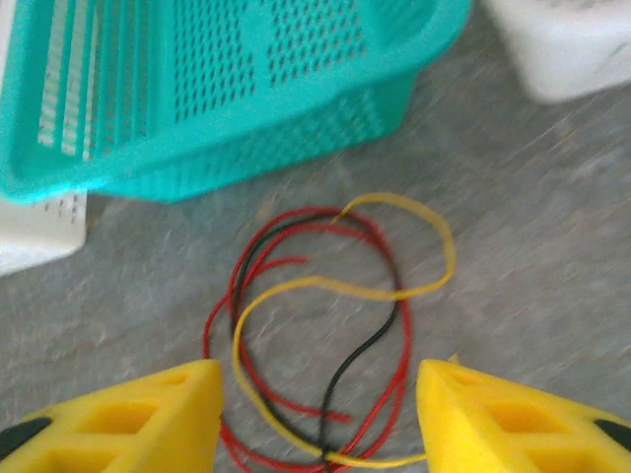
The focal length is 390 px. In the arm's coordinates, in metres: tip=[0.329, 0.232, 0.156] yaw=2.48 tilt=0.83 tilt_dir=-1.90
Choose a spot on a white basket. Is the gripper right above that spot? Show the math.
White basket: pixel (584, 63)
Where the gripper would land: (405, 368)
Gap right in the picture ≈ 0.100 m
Gap up in the picture ≈ 0.132 m
Picture right, in the arm's axes = (cos(yaw), sin(yaw)) = (cos(2.48), sin(2.48)) = (-0.789, 0.614)
Picture up, in the arm's axes = (-sin(yaw), cos(yaw)) = (-0.614, -0.789)
Move = gap right × picture right + gap up × picture up = 0.100 × (-0.789, 0.614) + 0.132 × (-0.614, -0.789) = (-0.160, -0.043) m
New position = tip + move = (0.329, 0.232) + (-0.160, -0.043) = (0.169, 0.189) m
Length of the move = √((-0.160)² + (-0.043)²) = 0.166 m
Lined up (within 0.02 m)? 0.166 ≥ 0.02, so no
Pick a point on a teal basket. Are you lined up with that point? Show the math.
Teal basket: pixel (168, 101)
Where the gripper would land: (405, 368)
Gap right in the picture ≈ -0.185 m
Gap up in the picture ≈ 0.218 m
Picture right, in the arm's axes = (cos(yaw), sin(yaw)) = (cos(2.48), sin(2.48)) = (-0.789, 0.614)
Picture up, in the arm's axes = (-sin(yaw), cos(yaw)) = (-0.614, -0.789)
Move = gap right × picture right + gap up × picture up = -0.185 × (-0.789, 0.614) + 0.218 × (-0.614, -0.789) = (0.012, -0.286) m
New position = tip + move = (0.329, 0.232) + (0.012, -0.286) = (0.341, -0.054) m
Length of the move = √(0.012² + (-0.286)²) = 0.286 m
Lined up (within 0.02 m)? 0.286 ≥ 0.02, so no
